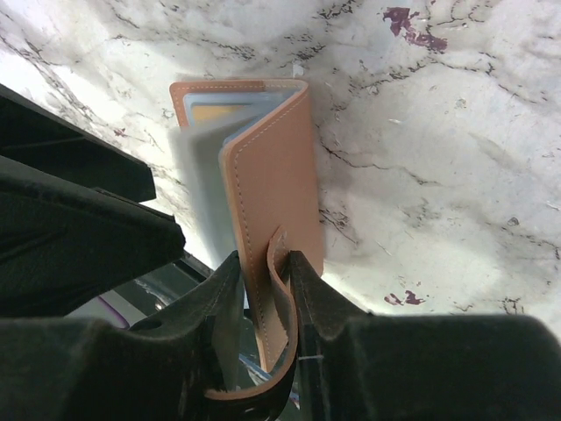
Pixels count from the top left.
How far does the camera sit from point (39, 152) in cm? about 11.4 cm
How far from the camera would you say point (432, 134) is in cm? about 13.9 cm
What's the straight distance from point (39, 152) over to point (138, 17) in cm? about 11.1 cm
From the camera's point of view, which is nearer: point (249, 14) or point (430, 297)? point (249, 14)
